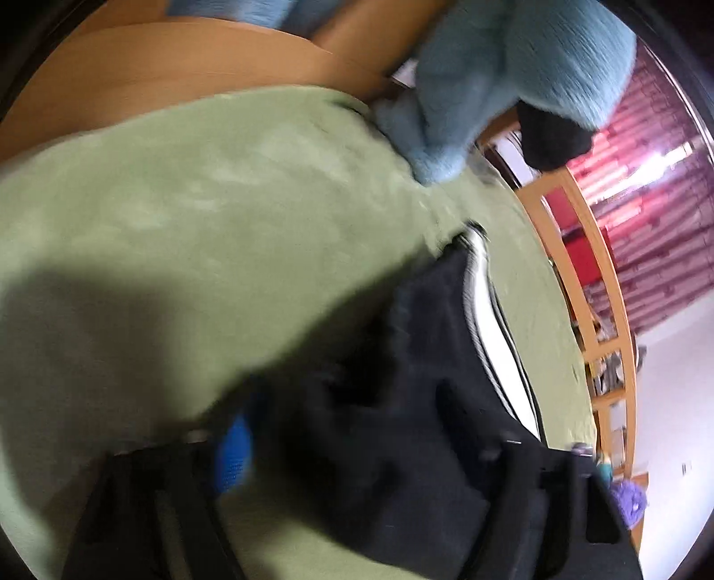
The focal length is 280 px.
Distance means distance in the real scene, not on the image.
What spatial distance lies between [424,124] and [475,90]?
0.07 metres

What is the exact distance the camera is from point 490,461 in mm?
65

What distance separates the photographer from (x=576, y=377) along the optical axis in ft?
1.98

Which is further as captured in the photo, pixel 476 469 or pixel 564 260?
pixel 564 260

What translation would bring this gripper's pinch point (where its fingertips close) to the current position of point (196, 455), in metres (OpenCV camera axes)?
(-0.043, 0.006, -0.070)

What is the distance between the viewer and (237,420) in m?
0.08

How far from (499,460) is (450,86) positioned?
0.32m

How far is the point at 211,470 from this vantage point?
0.06 meters

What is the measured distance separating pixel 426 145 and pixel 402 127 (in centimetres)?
3.4

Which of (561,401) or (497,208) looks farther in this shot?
(497,208)

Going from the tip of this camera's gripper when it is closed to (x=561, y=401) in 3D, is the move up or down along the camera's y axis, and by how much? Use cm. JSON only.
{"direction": "down", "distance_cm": 14.4}

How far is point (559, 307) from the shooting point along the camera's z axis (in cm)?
64.9

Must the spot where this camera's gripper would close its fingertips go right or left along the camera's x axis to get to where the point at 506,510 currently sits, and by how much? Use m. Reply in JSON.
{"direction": "right", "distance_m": 0.037}

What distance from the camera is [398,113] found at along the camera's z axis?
252 millimetres

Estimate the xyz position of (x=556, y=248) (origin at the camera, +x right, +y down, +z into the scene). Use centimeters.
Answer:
(70.0, -21.0, 73.2)

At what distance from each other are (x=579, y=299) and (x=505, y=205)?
50.3 cm

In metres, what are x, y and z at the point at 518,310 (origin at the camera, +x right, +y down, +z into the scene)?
(0.237, 0.001, 0.339)

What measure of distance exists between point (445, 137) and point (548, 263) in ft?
2.30

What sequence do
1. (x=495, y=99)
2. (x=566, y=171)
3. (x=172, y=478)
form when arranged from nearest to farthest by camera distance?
(x=172, y=478) < (x=495, y=99) < (x=566, y=171)

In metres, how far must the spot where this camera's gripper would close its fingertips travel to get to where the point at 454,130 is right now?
0.28

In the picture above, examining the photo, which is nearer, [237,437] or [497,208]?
[237,437]

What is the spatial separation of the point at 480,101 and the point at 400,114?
3.67 inches

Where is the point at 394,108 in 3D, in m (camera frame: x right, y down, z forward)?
(0.050, -0.234, 0.254)

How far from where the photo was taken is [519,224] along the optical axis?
61.9cm

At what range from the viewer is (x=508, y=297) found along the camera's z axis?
0.32 meters

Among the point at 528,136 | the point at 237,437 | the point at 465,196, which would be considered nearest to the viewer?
the point at 237,437

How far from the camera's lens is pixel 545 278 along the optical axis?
2.060 ft
